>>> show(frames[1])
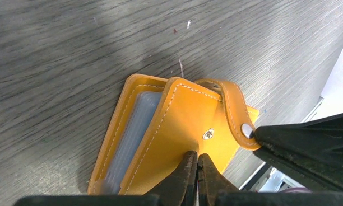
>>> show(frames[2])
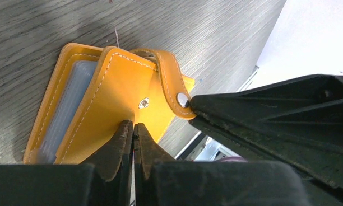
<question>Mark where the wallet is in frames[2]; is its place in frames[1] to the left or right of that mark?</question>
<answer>right</answer>
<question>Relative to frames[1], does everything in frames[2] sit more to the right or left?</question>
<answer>left</answer>
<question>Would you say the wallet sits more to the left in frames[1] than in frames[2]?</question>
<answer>no</answer>
